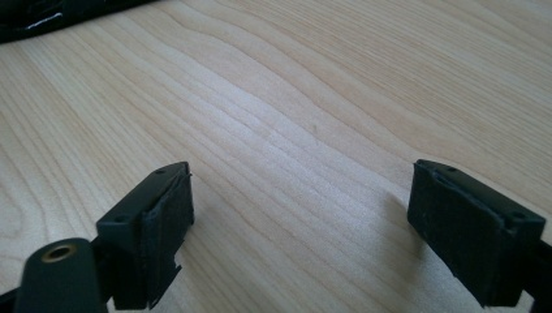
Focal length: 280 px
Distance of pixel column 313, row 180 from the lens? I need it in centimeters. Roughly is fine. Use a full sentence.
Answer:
The z-distance from the camera to pixel column 313, row 180 is 11 cm.
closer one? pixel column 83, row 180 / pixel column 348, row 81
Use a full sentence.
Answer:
In this photo, of pixel column 83, row 180 and pixel column 348, row 81, the one closer to the camera is pixel column 83, row 180.
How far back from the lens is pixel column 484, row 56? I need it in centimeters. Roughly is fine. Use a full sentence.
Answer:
Pixel column 484, row 56 appears at a camera distance of 14 cm.
